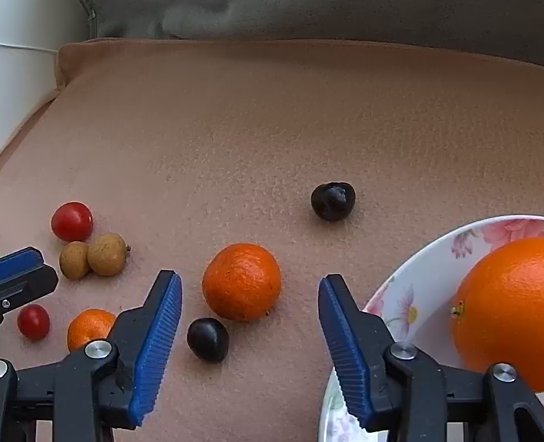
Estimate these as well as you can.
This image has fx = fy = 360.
distance camera to the bowl at x=426, y=308 = 15 centimeters
closer: the point at x=325, y=213 or the point at x=531, y=245 = The point at x=531, y=245
distance from camera to the point at x=380, y=363 = 8 centimeters
excess range of the point at x=407, y=96 relative to the point at x=219, y=426 = 8 centimeters
spatial distance the bowl at x=426, y=308 to the point at x=350, y=51 = 22 centimeters
farther from viewpoint the point at x=350, y=51 vs the point at x=344, y=322 = The point at x=350, y=51
Distance (the point at x=531, y=245, the point at x=219, y=426) = 16 centimeters
